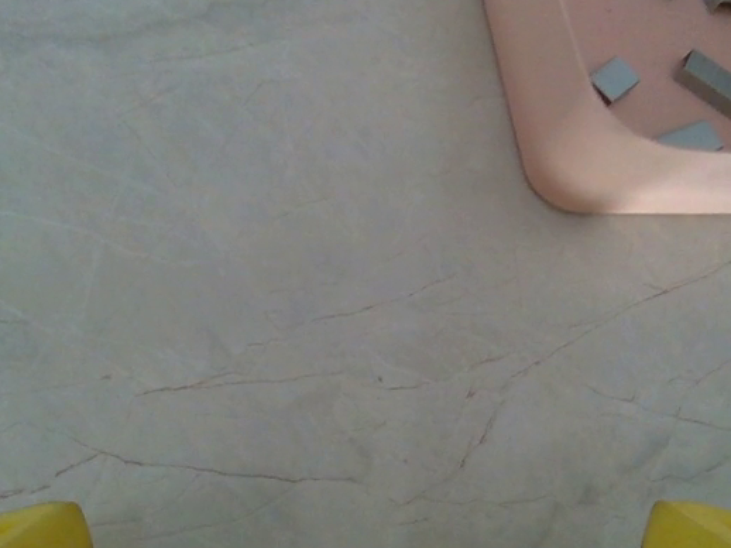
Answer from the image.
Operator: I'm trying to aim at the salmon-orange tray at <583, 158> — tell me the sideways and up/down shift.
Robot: 5.9 centimeters right / 4.7 centimeters up
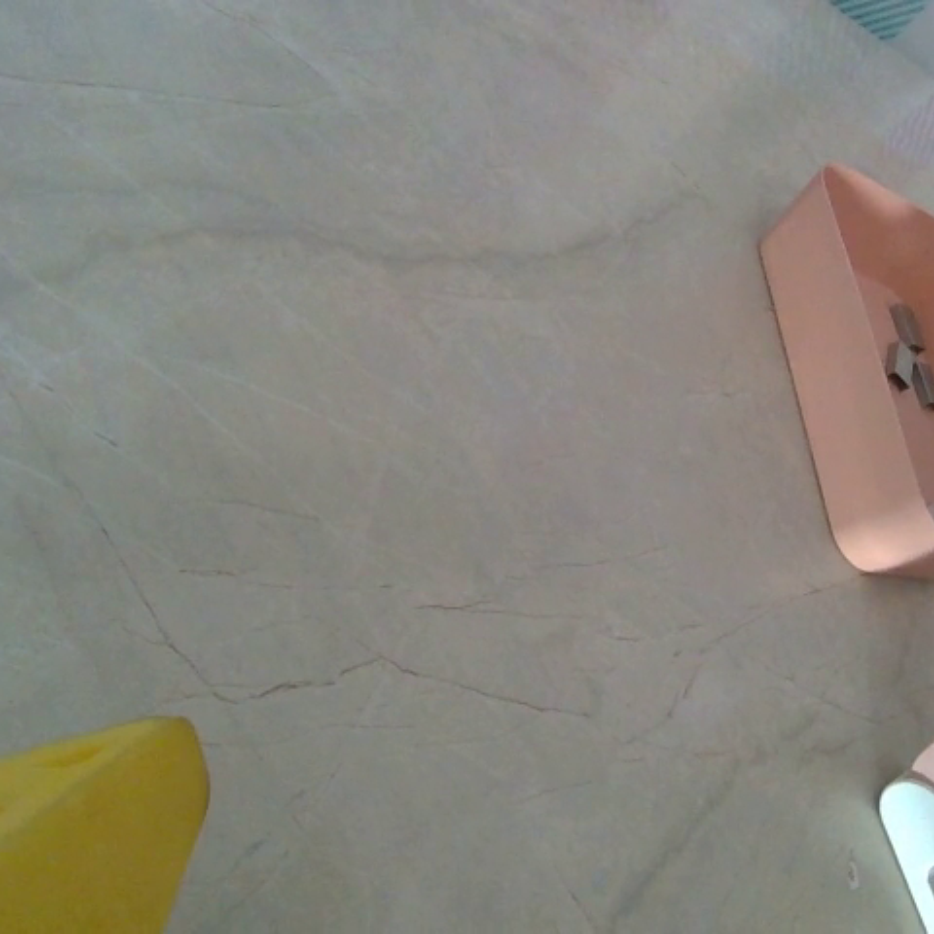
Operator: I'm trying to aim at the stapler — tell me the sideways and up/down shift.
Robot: 10.7 centimeters right / 13.3 centimeters down
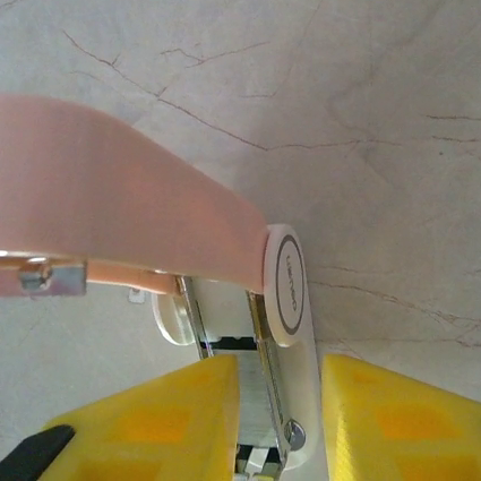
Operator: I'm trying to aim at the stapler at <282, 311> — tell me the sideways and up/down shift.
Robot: 0.1 centimeters right / 1.6 centimeters up
